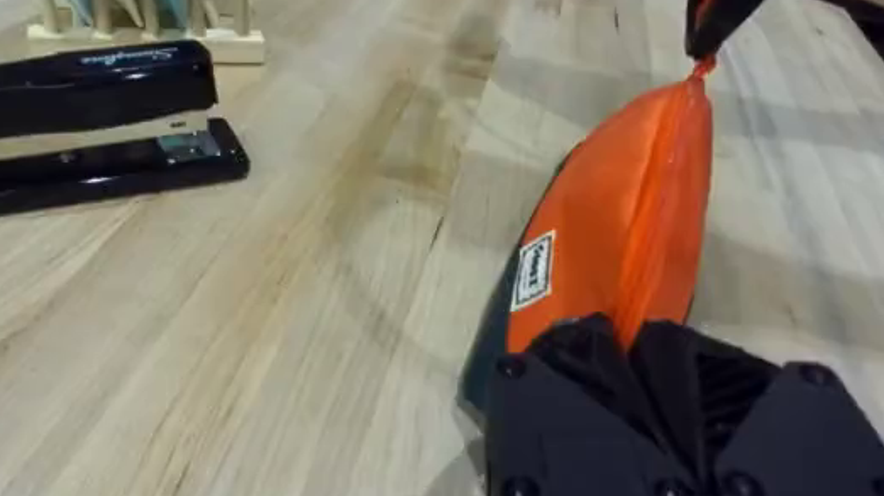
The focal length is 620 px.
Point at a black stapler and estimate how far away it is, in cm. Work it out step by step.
Position in the image: (68, 127)
Edge pixels: (71, 52), (93, 198)
Size in the image = √((93 - 71)² + (198 - 52)²) = 148 px
True size ≈ 6.3 cm
Depth = focal length × true size / size in the image = 620 × 6.3 / 148 = 26.4 cm
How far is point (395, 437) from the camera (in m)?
0.242
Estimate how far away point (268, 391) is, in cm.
24.2
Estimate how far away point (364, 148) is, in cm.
36.8
